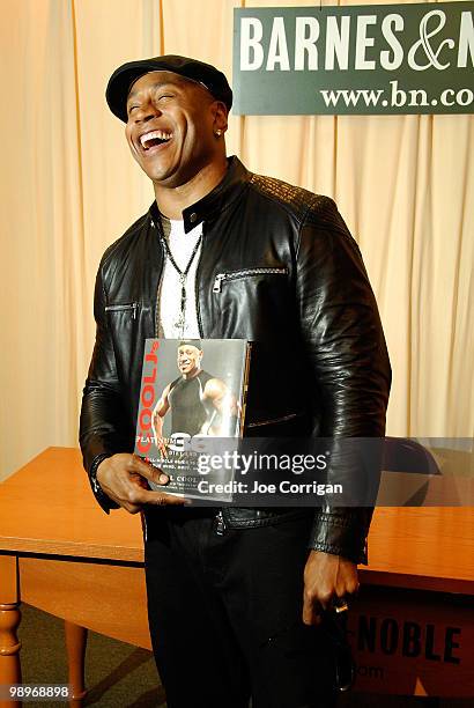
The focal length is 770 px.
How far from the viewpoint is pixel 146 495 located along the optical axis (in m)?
1.09

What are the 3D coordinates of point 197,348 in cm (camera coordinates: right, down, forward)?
(-6, -1, 108)

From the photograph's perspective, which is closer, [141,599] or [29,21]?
[141,599]

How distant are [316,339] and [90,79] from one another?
2.27 m

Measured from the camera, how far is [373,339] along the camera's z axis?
1.07m

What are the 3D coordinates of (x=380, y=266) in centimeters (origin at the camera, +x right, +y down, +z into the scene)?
(54, -32, 288)

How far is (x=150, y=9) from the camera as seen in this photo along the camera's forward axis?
113 inches

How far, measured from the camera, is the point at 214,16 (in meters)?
2.85

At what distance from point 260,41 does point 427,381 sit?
1.38 meters

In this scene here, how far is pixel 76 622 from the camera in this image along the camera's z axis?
1.52 meters

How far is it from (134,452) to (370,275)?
194 centimetres

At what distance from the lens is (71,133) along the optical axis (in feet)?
9.87

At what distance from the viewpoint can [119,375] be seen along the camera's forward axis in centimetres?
125

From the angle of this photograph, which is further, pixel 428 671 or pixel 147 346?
pixel 428 671

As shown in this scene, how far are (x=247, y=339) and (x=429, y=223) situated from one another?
1.94m

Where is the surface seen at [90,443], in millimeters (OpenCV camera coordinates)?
(-232, 142, 1228)

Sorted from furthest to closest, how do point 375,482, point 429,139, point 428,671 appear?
point 429,139 > point 428,671 > point 375,482

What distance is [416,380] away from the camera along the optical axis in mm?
2934

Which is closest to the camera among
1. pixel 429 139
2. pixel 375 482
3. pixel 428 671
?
pixel 375 482

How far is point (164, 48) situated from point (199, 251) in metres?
2.05

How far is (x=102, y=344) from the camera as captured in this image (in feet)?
4.23

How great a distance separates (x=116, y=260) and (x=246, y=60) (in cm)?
179

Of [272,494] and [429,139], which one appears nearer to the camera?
[272,494]
